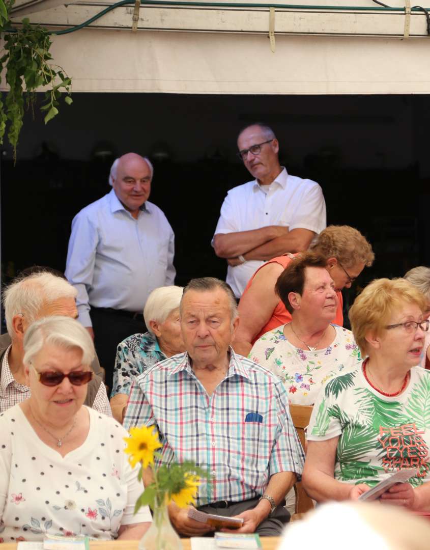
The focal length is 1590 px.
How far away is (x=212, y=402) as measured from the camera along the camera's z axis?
6598 mm

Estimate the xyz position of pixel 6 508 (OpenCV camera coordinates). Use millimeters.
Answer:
(-697, 781, 5328)

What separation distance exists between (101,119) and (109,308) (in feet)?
4.02

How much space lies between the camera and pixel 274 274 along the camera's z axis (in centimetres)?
883

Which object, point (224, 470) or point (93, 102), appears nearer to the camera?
point (224, 470)

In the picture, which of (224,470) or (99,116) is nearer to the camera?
(224,470)

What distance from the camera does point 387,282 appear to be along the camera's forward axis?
6633 millimetres

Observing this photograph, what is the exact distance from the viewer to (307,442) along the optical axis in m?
6.52

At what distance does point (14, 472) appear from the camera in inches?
212

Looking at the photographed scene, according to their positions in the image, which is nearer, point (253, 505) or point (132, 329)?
point (253, 505)

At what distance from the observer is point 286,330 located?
26.9 feet

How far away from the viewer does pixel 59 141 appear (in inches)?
376

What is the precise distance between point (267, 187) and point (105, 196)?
105 centimetres

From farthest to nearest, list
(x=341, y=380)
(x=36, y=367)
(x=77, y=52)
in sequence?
(x=77, y=52), (x=341, y=380), (x=36, y=367)

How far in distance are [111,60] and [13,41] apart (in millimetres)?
722

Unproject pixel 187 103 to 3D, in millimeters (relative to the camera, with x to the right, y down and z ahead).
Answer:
(-166, -1039, 9625)

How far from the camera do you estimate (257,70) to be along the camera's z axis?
30.9ft

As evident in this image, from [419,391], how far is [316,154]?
3.69m

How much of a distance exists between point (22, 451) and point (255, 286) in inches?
141

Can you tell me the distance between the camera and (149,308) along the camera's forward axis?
27.9ft

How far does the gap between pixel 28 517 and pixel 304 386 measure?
8.92 feet

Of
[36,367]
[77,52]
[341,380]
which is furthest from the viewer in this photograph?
[77,52]

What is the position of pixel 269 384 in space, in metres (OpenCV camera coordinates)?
(0.23, 0.47, 6.77)
